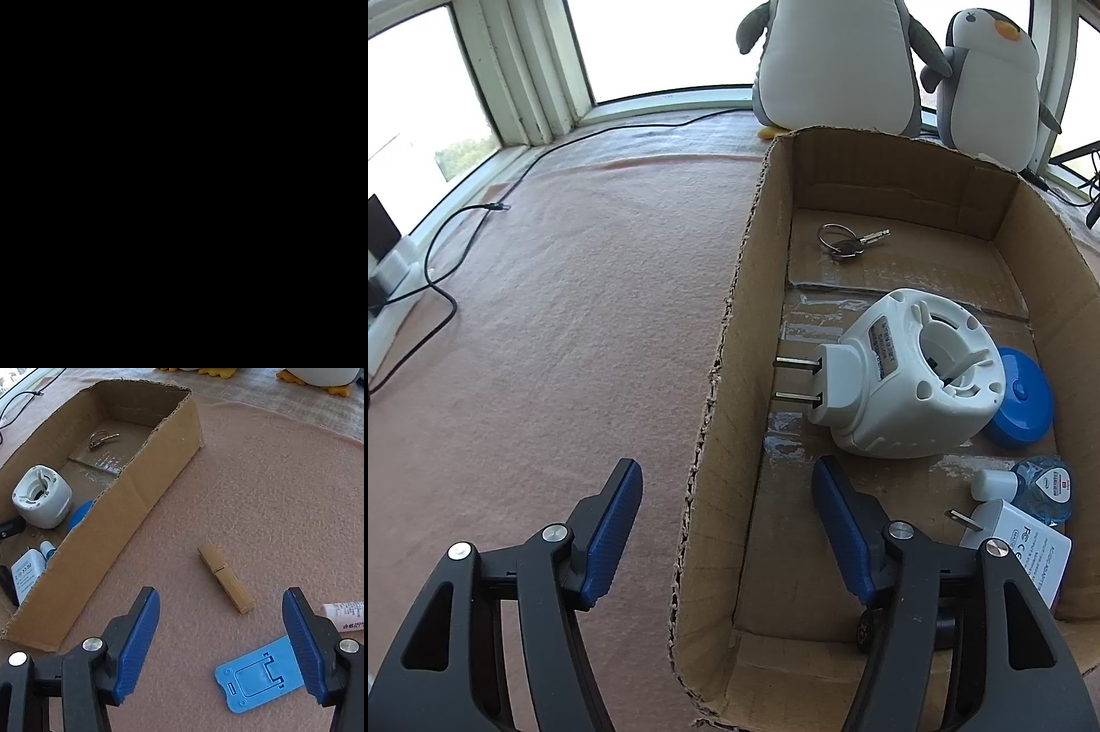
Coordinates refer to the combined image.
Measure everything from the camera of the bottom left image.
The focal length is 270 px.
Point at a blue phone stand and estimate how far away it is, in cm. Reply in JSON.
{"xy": [256, 676], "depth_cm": 15.5}
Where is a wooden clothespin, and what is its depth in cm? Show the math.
Location: (225, 583)
Edge pixels: (202, 544), (250, 610)
Apparent size = √((250 - 202)² + (610 - 544)²) = 82 px
Real size ≈ 6.0 cm
Distance from the camera = focal length · real size / apparent size = 270 · 6.0 / 82 = 19.8 cm
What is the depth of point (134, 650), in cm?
8.0
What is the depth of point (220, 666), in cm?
16.2
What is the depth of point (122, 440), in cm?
29.1
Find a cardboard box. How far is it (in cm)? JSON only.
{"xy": [132, 486], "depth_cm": 19.6}
